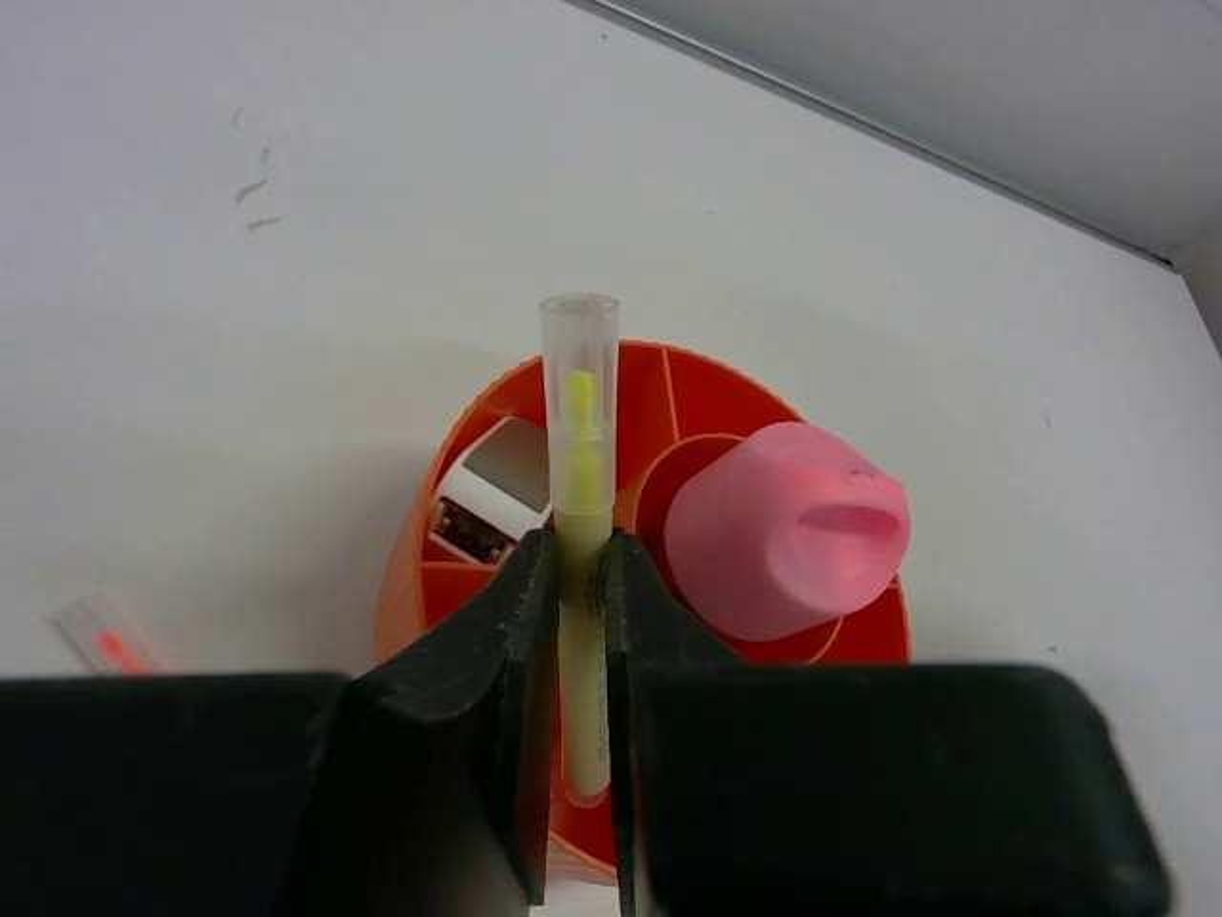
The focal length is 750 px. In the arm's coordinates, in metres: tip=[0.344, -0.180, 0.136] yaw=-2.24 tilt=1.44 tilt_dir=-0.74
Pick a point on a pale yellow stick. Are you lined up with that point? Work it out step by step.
Pale yellow stick: at (579, 409)
Going straight down, the gripper lands at: (584, 552)
Gap right in the image: about -0.011 m
Gap up in the image: about 0.018 m
Image right, in the arm's axes = (cos(yaw), sin(yaw)) = (cos(-2.24), sin(-2.24)) = (-0.620, -0.784)
Image up, in the arm's axes = (-sin(yaw), cos(yaw)) = (0.784, -0.620)
Move = gap right * image right + gap up * image up = -0.011 * (-0.620, -0.784) + 0.018 * (0.784, -0.620) = (0.021, -0.003) m
New position = tip + move = (0.344, -0.180) + (0.021, -0.003) = (0.365, -0.183) m
Length of the move = sqrt(0.021^2 + (-0.003)^2) = 0.021 m
Lined up (within 0.02 m)? 0.021 >= 0.02, so no
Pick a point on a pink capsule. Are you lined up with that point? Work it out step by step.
Pink capsule: at (783, 530)
Going straight down, the gripper lands at: (584, 552)
Gap right in the image: about 0.035 m
Gap up in the image: about 0.004 m
Image right, in the arm's axes = (cos(yaw), sin(yaw)) = (cos(-2.24), sin(-2.24)) = (-0.620, -0.784)
Image up, in the arm's axes = (-sin(yaw), cos(yaw)) = (0.784, -0.620)
Move = gap right * image right + gap up * image up = 0.035 * (-0.620, -0.784) + 0.004 * (0.784, -0.620) = (-0.019, -0.030) m
New position = tip + move = (0.344, -0.180) + (-0.019, -0.030) = (0.325, -0.210) m
Length of the move = sqrt((-0.019)^2 + (-0.030)^2) = 0.036 m
Lined up (within 0.02 m)? 0.036 >= 0.02, so no
